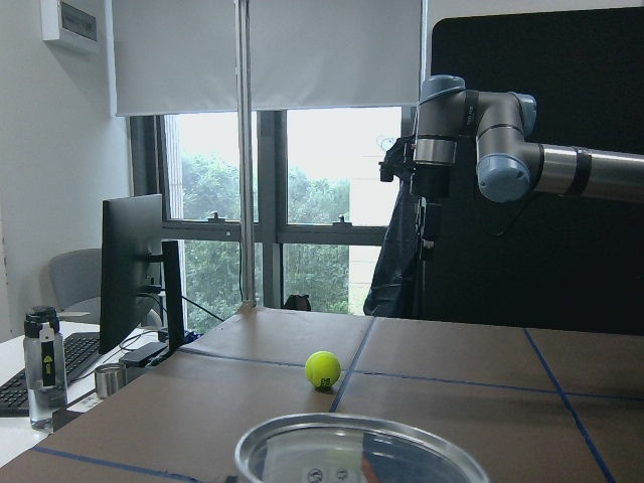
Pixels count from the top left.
Input: What depth would a depth sensor at the camera report for point [348, 222] in cm? Leave out the unit.
Output: 279
Input: What distance is there between point [433, 292] and point [487, 429] in cm? Leave out the unit.
Output: 143
Input: Give me the depth of point [433, 292]. Measure in cm. Leave out the unit.
Output: 215
Input: For this photo, is point [312, 256] or point [487, 429] closer to the camera?
Output: point [487, 429]
Input: need distance point [368, 117] to point [538, 37]
Measure in cm. Leave out the unit.
Output: 94
Input: How much depth separates point [538, 37] from point [368, 117] in cm? Leave out the unit.
Output: 60
Input: does the camera sit more than 180 cm from point [8, 401]
Output: Nope
